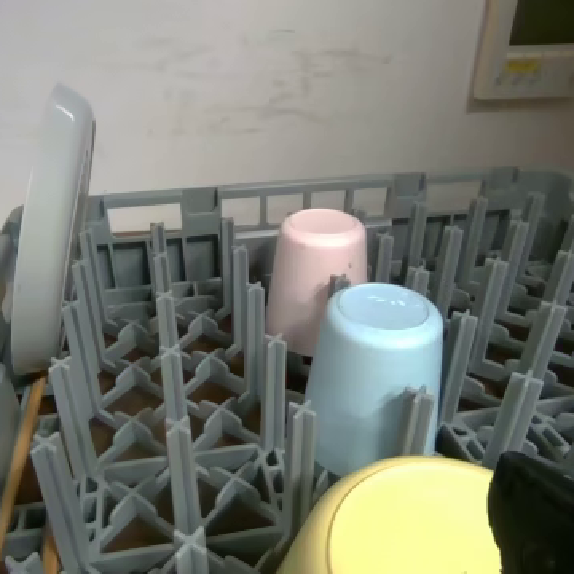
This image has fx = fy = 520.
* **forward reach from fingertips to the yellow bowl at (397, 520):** 5.4 centimeters
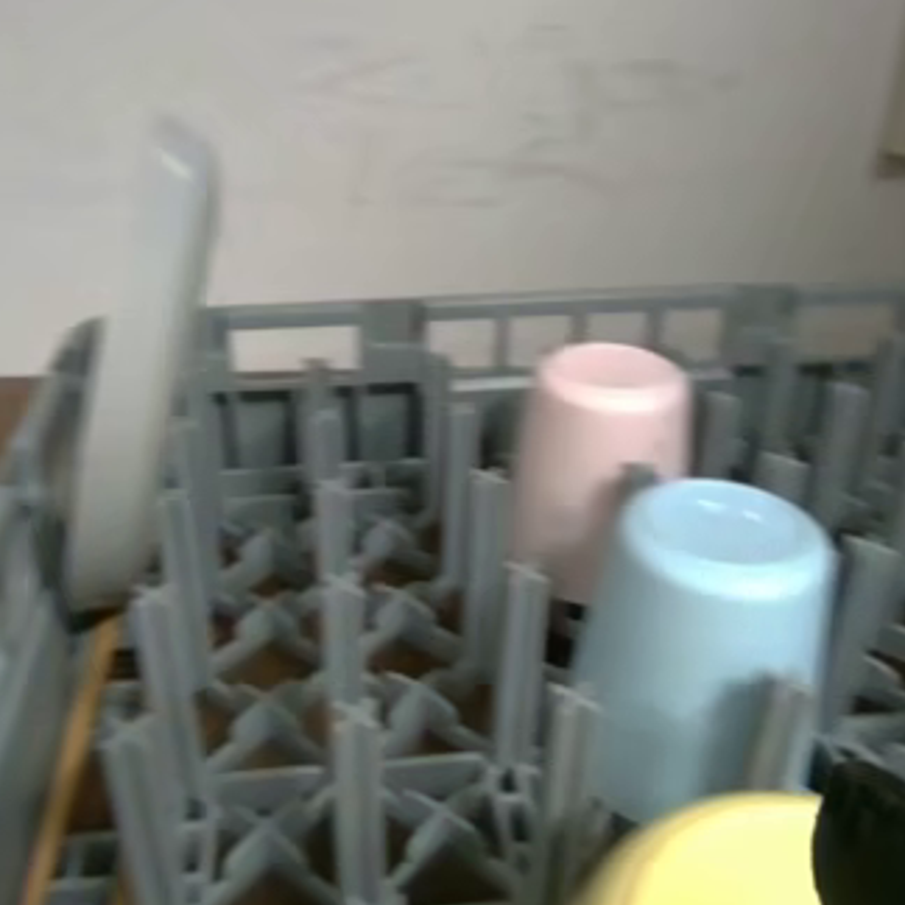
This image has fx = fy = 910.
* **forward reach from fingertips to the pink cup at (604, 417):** 23.1 centimeters
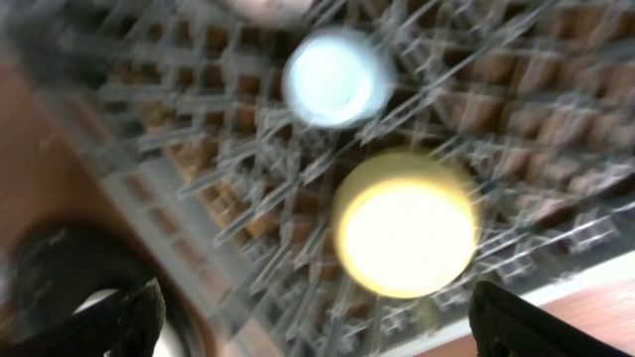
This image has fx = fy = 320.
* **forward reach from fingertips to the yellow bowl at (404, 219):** 12.8 centimeters
